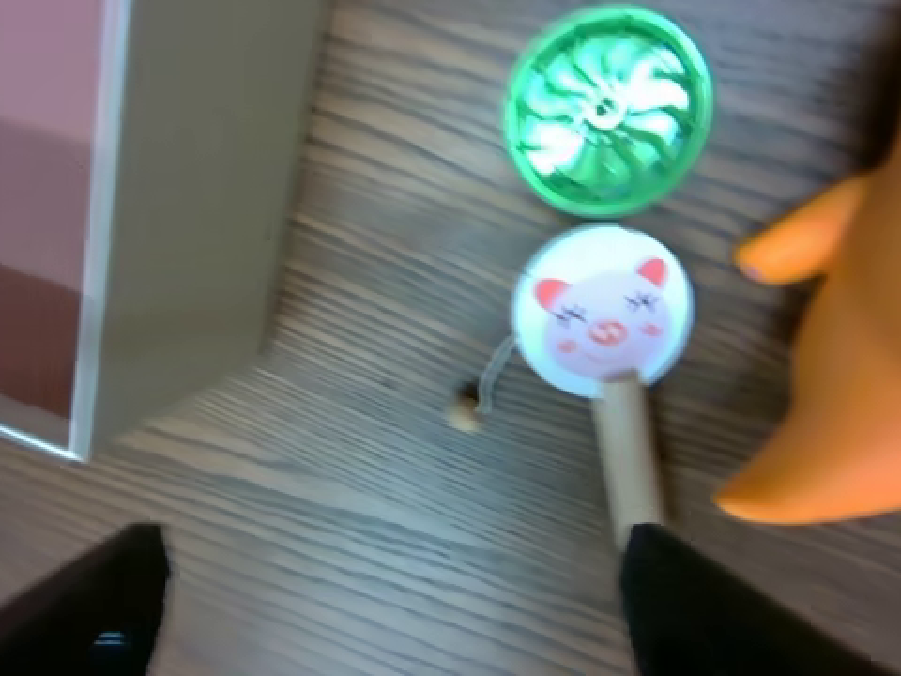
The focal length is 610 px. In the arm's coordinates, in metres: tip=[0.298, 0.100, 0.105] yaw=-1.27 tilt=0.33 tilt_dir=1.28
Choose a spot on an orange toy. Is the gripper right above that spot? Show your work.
Orange toy: at (881, 444)
Going straight down, the gripper lands at: (481, 358)
Gap right in the picture ≈ 0.089 m
Gap up in the picture ≈ 0.005 m (measured parallel to the ground, though from here the point appears below the landing spot)
Picture right, in the arm's axes = (cos(yaw), sin(yaw)) = (cos(-1.27), sin(-1.27)) = (0.296, -0.955)
Picture up, in the arm's axes = (-sin(yaw), cos(yaw)) = (0.955, 0.296)
Move = gap right · picture right + gap up · picture up = 0.089 · (0.296, -0.955) + 0.005 · (0.955, 0.296) = (0.031, -0.084) m
Goal = tip + move = (0.298, 0.100) + (0.031, -0.084) = (0.329, 0.016) m
Length of the move = √(0.031² + (-0.084)²) = 0.090 m
Lined up (within 0.02 m)? 0.090 ≥ 0.02, so no
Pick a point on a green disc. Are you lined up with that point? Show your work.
Green disc: at (609, 91)
Going straight down, the gripper lands at: (481, 358)
Gap right in the picture ≈ 0.032 m
Gap up in the picture ≈ 0.079 m
Picture right, in the arm's axes = (cos(yaw), sin(yaw)) = (cos(-1.27), sin(-1.27)) = (0.296, -0.955)
Picture up, in the arm's axes = (-sin(yaw), cos(yaw)) = (0.955, 0.296)
Move = gap right · picture right + gap up · picture up = 0.032 · (0.296, -0.955) + 0.079 · (0.955, 0.296) = (0.085, -0.007) m
Goal = tip + move = (0.298, 0.100) + (0.085, -0.007) = (0.383, 0.093) m
Length of the move = √(0.085² + (-0.007)²) = 0.085 m
Lined up (within 0.02 m)? 0.085 ≥ 0.02, so no
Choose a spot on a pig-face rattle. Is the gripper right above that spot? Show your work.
Pig-face rattle: at (601, 316)
Going straight down, the gripper lands at: (481, 358)
Gap right in the picture ≈ 0.035 m
Gap up in the picture ≈ 0.021 m
Picture right, in the arm's axes = (cos(yaw), sin(yaw)) = (cos(-1.27), sin(-1.27)) = (0.296, -0.955)
Picture up, in the arm's axes = (-sin(yaw), cos(yaw)) = (0.955, 0.296)
Move = gap right · picture right + gap up · picture up = 0.035 · (0.296, -0.955) + 0.021 · (0.955, 0.296) = (0.030, -0.027) m
Goal = tip + move = (0.298, 0.100) + (0.030, -0.027) = (0.328, 0.073) m
Length of the move = √(0.030² + (-0.027)²) = 0.040 m
Lined up (within 0.02 m)? 0.040 ≥ 0.02, so no
